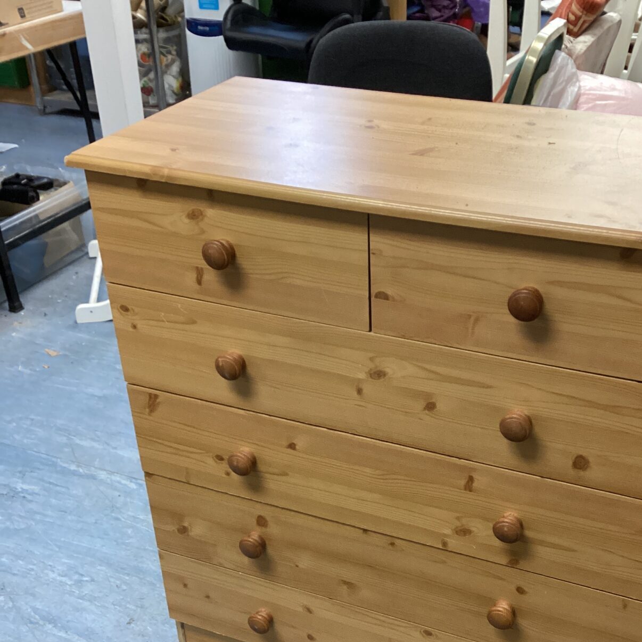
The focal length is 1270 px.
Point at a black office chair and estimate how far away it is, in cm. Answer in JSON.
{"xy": [404, 59], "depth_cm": 261.0}
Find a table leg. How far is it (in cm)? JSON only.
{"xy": [82, 91], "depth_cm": 401.3}
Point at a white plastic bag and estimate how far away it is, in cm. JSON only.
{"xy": [609, 95], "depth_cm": 247.4}
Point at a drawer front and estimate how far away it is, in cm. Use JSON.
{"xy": [412, 391], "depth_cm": 192.2}
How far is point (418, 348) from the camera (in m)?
1.889
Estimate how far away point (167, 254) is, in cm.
196.7
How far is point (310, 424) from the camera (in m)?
2.020
